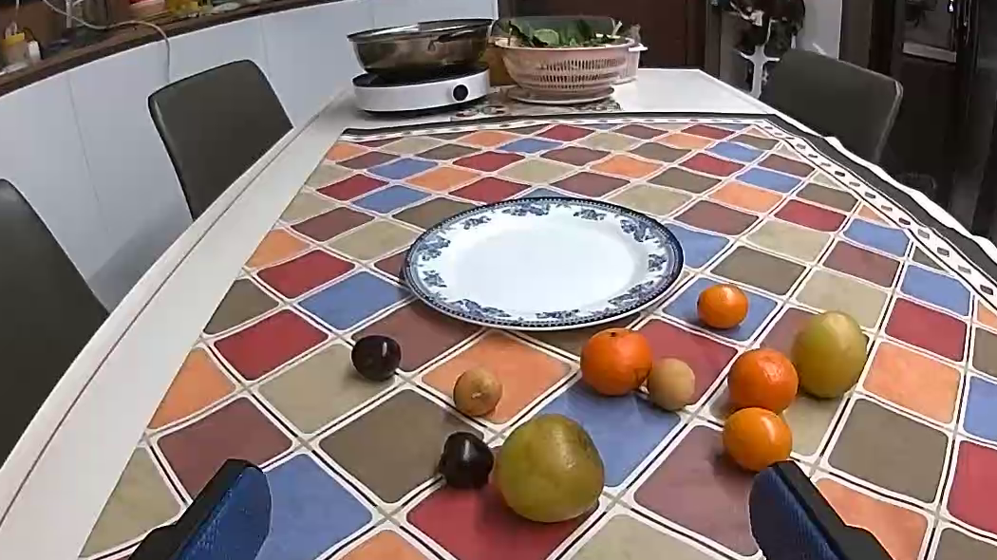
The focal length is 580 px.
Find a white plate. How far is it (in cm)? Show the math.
Location: (529, 265)
Edges: (403, 268), (683, 257)
Span in the image = sqrt((683 - 403)^2 + (268 - 257)^2) = 280 px
Real span: about 21.9 cm
Distance = focal length * real span / span in the image = 580 * 21.9 / 280 = 45.4 cm
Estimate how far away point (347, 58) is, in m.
1.988
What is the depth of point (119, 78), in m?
1.052
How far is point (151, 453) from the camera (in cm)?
29.6
